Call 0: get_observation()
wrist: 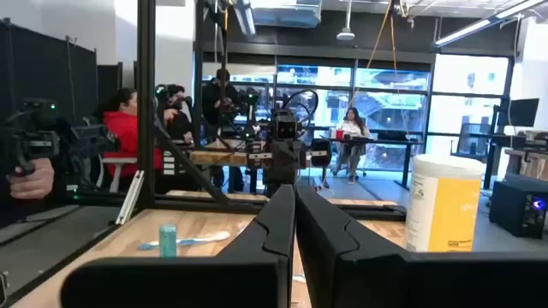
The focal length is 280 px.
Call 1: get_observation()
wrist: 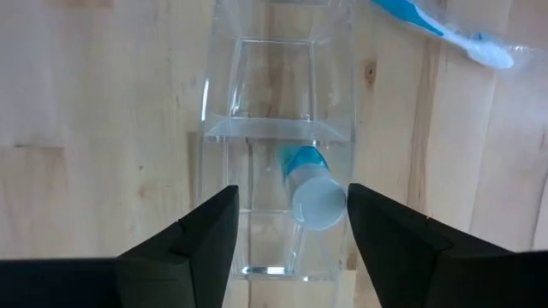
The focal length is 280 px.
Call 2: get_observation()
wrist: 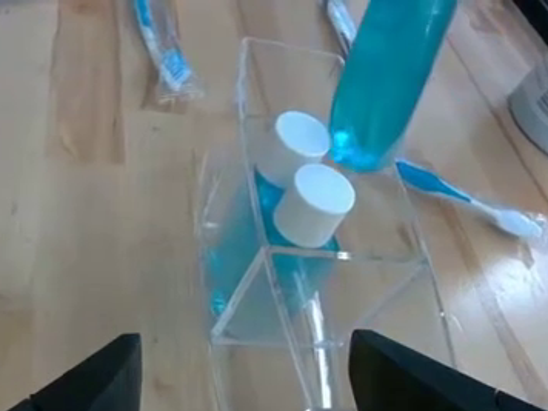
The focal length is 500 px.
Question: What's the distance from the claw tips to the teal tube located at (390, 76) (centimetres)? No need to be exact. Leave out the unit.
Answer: 12

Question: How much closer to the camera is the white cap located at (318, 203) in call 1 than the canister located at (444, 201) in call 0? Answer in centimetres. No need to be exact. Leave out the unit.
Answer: 35

